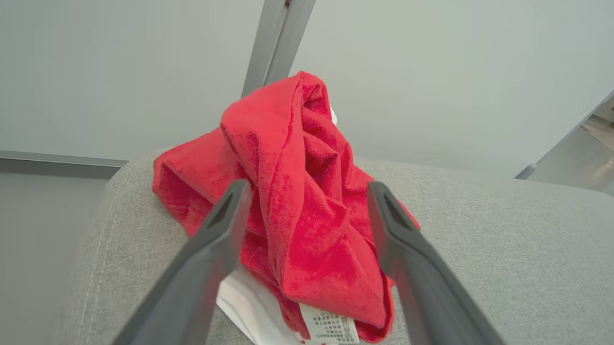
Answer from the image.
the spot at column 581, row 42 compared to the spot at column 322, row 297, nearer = The spot at column 322, row 297.
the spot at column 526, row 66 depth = 68 centimeters.
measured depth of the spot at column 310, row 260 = 14 centimeters.
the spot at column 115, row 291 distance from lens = 19 centimeters.
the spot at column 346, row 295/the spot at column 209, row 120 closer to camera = The spot at column 346, row 295.
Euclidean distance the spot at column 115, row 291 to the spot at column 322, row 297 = 14 centimeters.
